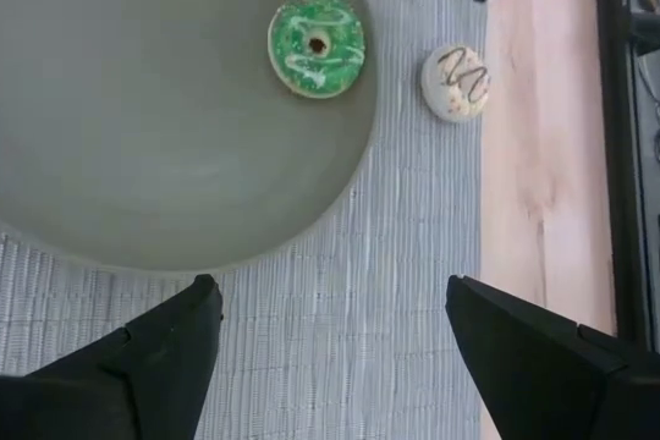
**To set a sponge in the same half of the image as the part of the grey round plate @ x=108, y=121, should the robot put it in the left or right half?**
left

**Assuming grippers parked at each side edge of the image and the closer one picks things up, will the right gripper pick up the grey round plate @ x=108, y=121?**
no

